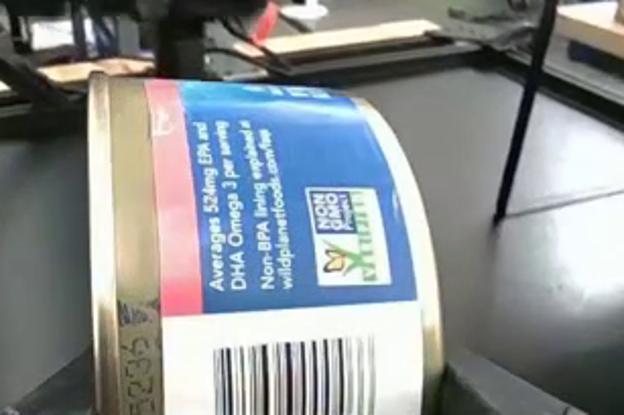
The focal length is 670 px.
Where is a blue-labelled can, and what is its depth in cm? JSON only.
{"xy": [259, 312], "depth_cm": 8.1}
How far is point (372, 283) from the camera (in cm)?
8.5
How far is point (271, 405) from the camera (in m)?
0.08
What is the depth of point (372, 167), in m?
0.09
